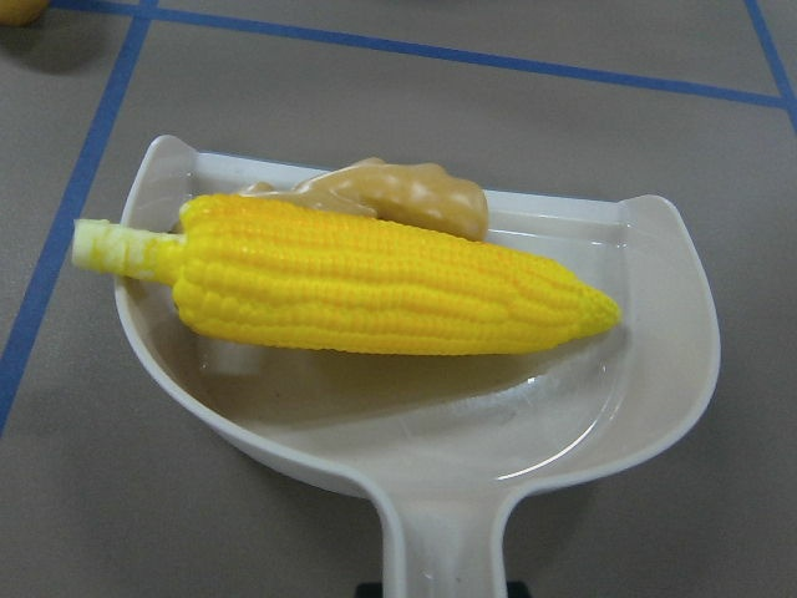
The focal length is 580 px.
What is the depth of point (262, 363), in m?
0.234
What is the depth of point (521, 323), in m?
0.217
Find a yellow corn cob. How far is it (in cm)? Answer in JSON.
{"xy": [269, 273], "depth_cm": 18.1}
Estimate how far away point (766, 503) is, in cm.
24.1
